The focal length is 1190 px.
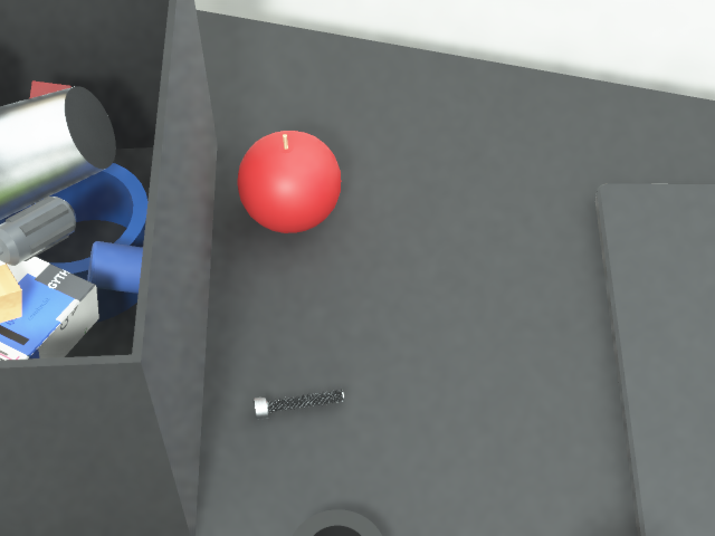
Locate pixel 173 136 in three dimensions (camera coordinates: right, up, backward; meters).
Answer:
(-0.094, 0.067, -0.606)

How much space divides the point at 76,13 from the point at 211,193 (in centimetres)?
13.9

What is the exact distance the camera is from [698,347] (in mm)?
677

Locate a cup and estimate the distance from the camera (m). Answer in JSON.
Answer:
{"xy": [22, 154], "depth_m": 0.636}

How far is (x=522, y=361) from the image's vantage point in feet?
2.259

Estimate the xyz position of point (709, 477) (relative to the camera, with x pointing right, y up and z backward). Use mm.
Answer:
(184, -110, -625)

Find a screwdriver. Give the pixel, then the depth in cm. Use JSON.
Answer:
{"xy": [10, 243], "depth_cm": 57.0}

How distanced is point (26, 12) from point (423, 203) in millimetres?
273

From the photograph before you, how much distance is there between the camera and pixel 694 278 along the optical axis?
2.326 feet

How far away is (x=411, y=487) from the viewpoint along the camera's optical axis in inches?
25.13

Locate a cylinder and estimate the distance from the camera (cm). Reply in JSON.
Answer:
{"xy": [115, 267], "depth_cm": 65.2}

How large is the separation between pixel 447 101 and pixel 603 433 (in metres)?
0.280

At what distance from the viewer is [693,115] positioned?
81.4 centimetres

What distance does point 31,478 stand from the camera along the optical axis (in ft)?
1.825

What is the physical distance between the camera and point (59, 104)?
0.632m

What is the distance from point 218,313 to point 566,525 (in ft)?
0.787

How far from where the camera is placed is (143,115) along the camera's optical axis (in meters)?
0.781
